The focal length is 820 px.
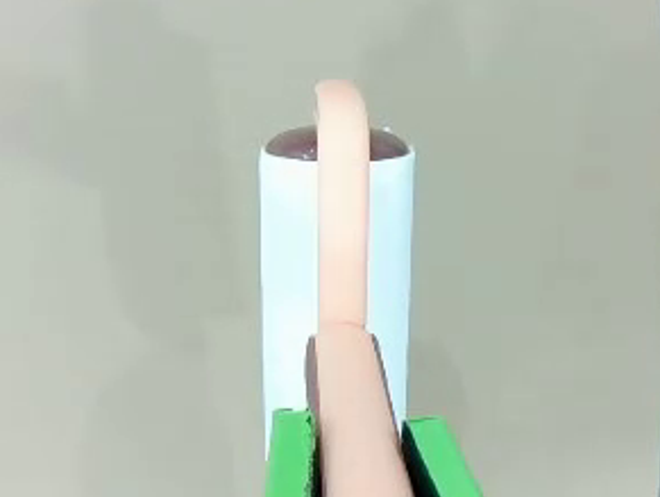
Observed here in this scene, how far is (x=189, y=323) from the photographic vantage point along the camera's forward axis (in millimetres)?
364

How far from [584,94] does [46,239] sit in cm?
25.9

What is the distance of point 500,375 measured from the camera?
0.371m

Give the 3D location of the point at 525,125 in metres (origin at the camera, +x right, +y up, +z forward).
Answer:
(0.090, 0.057, 0.371)

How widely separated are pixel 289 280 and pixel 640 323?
0.227m

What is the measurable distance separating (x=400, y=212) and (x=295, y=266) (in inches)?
1.21

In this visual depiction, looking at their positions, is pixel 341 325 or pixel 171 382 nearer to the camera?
pixel 341 325

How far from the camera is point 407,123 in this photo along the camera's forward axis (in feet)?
1.206

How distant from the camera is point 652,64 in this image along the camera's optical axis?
0.374m

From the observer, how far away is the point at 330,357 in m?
0.173

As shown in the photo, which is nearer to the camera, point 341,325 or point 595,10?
point 341,325

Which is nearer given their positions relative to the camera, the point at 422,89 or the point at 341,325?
the point at 341,325

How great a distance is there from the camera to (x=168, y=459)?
364 mm

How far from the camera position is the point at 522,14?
370 mm

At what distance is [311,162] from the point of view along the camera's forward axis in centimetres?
20.5

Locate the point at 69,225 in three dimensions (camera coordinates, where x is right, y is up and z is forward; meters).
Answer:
(-0.119, 0.010, 0.361)

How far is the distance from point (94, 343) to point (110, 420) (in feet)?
0.118

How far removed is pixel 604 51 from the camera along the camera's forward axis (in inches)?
14.66

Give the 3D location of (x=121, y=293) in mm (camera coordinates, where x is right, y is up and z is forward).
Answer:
(-94, -20, 362)

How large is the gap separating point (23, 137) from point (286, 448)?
27.3 cm

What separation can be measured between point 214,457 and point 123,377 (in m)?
0.055
